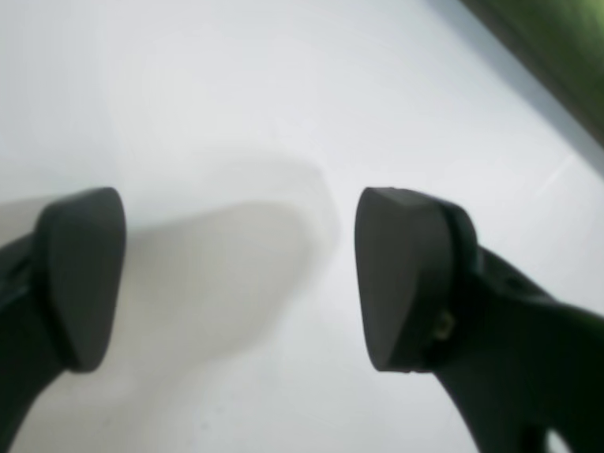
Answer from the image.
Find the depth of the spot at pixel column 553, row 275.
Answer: Its depth is about 15.5 cm.
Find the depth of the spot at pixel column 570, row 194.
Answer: Its depth is about 15.3 cm.
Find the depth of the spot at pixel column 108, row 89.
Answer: Its depth is about 11.1 cm.
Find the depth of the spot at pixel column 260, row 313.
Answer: Its depth is about 13.0 cm.
